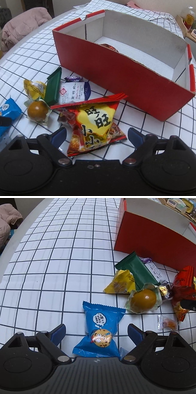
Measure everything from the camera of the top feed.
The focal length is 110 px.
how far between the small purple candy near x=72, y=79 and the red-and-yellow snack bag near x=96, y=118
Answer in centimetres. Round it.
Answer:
I get 13 centimetres.
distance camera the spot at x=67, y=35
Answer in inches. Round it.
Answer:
Close to 7 inches.
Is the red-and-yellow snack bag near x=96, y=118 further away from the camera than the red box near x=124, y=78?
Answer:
no
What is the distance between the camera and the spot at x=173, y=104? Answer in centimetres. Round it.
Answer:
It's roughly 15 centimetres from the lens.
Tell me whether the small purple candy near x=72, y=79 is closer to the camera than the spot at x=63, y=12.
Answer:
yes
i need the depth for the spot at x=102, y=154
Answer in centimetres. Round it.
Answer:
Its depth is about 18 centimetres.
